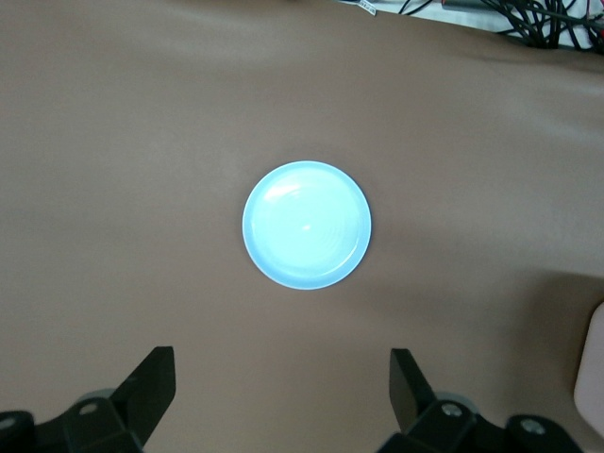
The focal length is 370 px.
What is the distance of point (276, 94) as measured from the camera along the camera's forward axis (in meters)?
0.54

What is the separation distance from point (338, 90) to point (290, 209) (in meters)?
0.19

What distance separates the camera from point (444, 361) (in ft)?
1.80

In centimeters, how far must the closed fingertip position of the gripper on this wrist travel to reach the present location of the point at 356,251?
37.8

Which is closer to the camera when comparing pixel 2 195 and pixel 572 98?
pixel 572 98

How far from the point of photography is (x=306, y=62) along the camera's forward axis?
20.90 inches

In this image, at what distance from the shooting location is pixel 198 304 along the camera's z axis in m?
0.56

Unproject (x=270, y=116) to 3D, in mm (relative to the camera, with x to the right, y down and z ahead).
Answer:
(-51, -168, 539)

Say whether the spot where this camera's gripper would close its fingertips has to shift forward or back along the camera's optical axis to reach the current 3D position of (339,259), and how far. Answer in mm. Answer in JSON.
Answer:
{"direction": "forward", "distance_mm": 375}

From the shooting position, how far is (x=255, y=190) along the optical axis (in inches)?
20.79

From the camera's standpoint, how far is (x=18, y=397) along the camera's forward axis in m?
0.59

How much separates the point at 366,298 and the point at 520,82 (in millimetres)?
379

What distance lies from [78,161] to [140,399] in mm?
555

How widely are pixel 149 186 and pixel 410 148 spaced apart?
0.39 metres

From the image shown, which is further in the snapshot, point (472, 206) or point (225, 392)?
point (225, 392)

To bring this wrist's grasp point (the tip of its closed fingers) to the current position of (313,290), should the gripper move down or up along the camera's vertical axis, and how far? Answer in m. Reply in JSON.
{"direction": "down", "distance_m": 0.028}

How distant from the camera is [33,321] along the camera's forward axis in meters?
0.58

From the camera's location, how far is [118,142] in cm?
55.5

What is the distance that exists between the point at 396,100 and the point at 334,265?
256mm

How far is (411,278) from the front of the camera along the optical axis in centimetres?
54.2

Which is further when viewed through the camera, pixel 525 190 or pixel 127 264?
pixel 127 264

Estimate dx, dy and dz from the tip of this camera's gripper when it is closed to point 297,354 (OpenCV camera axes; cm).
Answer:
(-0.1, 12.8, 39.6)

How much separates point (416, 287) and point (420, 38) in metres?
0.36

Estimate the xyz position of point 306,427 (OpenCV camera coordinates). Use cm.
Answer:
(0.2, 30.7, 56.8)

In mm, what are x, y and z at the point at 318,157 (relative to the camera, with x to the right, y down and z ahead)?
(20, -108, 538)
